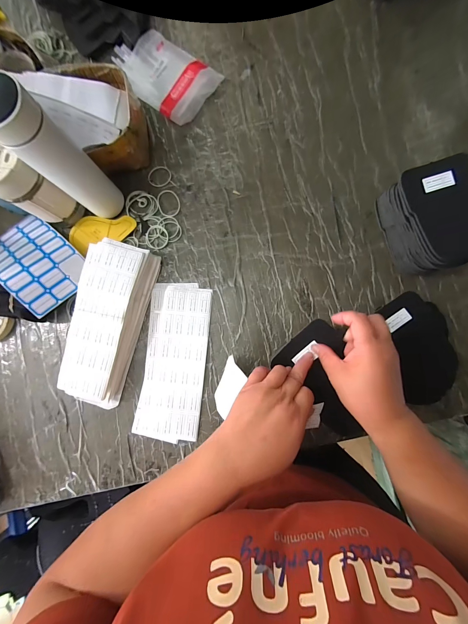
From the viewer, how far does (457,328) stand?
43.5 cm

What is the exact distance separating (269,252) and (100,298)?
0.299 m

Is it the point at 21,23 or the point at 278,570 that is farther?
the point at 21,23

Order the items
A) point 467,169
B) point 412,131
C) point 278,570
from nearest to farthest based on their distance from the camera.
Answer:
point 278,570, point 467,169, point 412,131

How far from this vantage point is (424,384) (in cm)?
42.0

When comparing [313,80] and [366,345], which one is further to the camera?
[313,80]

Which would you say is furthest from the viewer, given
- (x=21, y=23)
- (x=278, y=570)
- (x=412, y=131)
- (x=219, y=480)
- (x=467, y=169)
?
(x=21, y=23)

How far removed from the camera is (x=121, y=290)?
0.432 meters

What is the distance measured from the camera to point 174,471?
0.277 m

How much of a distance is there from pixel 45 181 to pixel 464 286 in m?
0.683

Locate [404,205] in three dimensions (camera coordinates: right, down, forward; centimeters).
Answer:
(25.1, -15.6, 38.6)

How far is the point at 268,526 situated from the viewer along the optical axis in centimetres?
22.5

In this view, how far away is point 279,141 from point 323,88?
0.399 feet

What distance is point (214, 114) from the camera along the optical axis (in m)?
0.489

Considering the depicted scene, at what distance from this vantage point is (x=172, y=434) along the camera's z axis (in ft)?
1.479

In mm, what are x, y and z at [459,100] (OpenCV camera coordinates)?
(385, -362, 448)

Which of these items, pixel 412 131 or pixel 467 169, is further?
pixel 412 131

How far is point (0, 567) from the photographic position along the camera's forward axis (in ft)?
1.677

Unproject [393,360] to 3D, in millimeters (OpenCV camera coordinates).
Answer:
(175, 53, 286)

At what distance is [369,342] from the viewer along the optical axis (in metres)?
0.281

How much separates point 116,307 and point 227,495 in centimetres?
31.8

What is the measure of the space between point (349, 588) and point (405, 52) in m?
0.736

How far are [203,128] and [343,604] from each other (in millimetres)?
632
